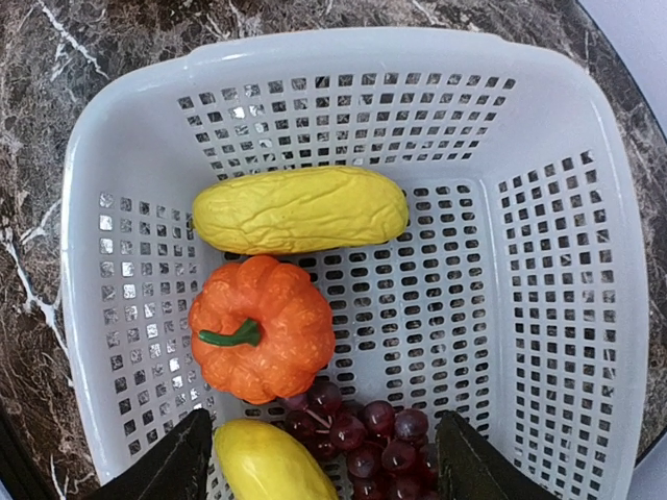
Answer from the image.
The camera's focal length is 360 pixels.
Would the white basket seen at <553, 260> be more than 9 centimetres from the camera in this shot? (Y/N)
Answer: Y
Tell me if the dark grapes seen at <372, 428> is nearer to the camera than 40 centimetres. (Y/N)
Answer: Y
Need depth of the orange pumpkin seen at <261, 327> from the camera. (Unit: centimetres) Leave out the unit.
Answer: 16.7
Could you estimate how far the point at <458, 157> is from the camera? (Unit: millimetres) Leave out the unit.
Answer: 208
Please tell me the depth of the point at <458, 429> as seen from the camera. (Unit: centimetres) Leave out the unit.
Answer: 8.0
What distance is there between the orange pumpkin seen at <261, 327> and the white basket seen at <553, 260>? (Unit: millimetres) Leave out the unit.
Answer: 167
